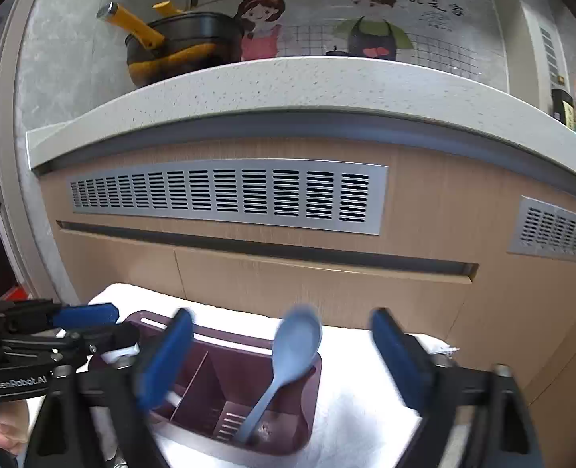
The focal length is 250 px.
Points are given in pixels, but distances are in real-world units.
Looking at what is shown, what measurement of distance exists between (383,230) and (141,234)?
37.7 cm

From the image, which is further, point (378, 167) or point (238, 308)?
point (238, 308)

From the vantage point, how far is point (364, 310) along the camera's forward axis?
1.035 ft

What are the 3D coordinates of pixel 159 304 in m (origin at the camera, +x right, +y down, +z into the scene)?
(-0.218, 0.118, 0.364)

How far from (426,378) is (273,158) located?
246 mm

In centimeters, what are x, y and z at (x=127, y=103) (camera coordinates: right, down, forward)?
(-20.9, -17.5, 23.9)

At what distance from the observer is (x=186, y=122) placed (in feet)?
0.86

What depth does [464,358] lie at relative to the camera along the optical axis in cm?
31.2

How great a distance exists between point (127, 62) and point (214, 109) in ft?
1.51

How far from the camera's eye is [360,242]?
0.28 metres

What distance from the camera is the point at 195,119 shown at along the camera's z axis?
25.2 cm

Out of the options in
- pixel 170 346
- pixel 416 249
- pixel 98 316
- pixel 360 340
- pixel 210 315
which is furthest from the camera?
pixel 210 315

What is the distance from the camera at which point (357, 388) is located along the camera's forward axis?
0.778 feet

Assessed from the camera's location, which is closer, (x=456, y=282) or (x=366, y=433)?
(x=366, y=433)

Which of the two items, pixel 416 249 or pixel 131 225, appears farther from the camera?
pixel 131 225

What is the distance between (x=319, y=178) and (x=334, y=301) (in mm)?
166

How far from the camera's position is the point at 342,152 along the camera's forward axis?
0.796 ft

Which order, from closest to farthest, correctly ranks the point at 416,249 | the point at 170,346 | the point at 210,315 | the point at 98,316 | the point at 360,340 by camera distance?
the point at 170,346 → the point at 98,316 → the point at 416,249 → the point at 360,340 → the point at 210,315

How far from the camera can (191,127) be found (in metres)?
0.27

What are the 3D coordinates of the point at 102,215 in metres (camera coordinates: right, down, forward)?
(-0.347, -0.038, 0.365)

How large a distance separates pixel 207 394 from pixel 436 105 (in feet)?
1.12

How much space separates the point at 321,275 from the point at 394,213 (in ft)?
0.40

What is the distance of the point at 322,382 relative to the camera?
0.25 meters
